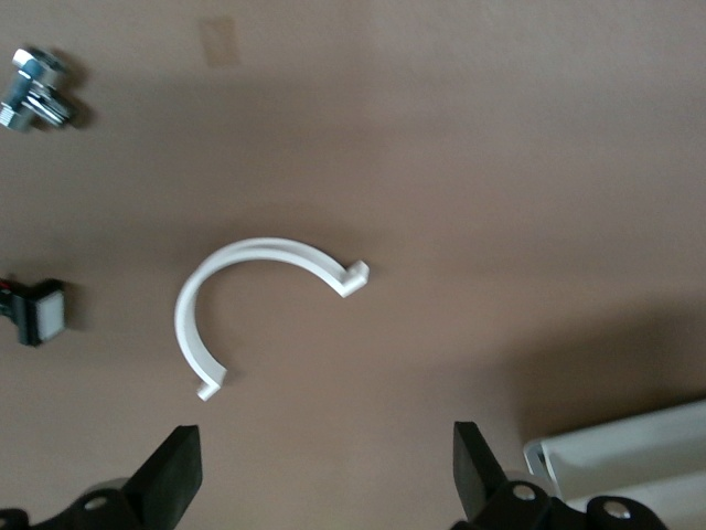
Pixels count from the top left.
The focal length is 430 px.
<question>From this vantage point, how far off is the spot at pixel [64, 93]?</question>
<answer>approx. 0.300m</answer>
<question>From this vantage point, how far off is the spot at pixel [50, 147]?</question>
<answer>approx. 0.315m</answer>
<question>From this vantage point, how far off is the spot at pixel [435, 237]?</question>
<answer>approx. 0.347m</answer>
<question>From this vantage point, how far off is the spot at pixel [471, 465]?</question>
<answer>approx. 0.123m</answer>
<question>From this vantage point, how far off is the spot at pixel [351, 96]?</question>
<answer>approx. 0.300m</answer>
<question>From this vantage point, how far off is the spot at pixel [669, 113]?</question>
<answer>approx. 0.304m</answer>
